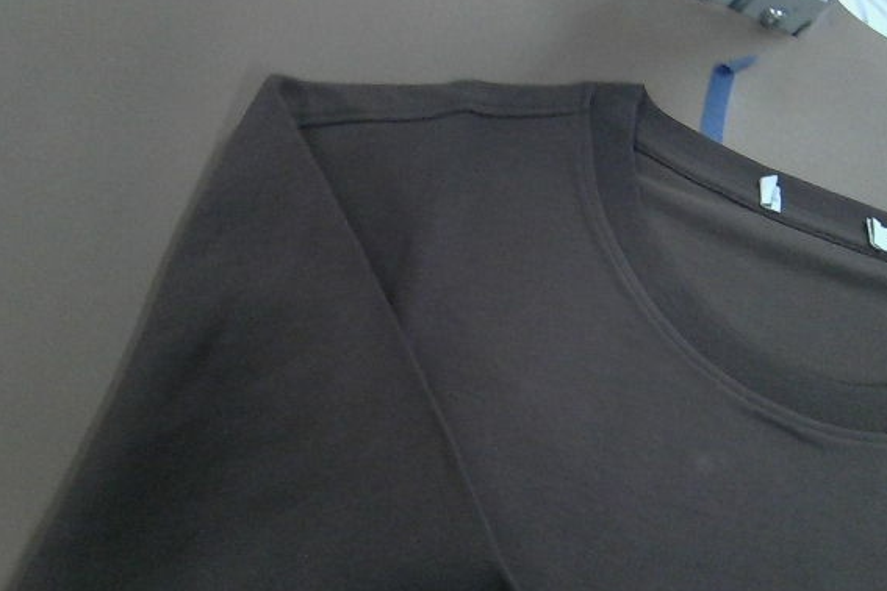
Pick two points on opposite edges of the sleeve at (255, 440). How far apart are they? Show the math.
True size ≈ 12.2 cm
Opposite edges: (121, 375), (502, 562)
Apparent size = sqrt((502 - 121)^2 + (562 - 375)^2) = 424 px
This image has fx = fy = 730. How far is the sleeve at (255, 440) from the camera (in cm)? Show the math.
Depth = focal length * true size / apparent size = 730 * 12.2 / 424 = 21.0 cm
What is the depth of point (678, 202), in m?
0.276
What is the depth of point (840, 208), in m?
0.294
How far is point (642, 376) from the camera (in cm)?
24.7
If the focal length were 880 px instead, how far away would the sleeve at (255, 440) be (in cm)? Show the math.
Depth = focal length * true size / apparent size = 880 * 12.2 / 424 = 25.3 cm
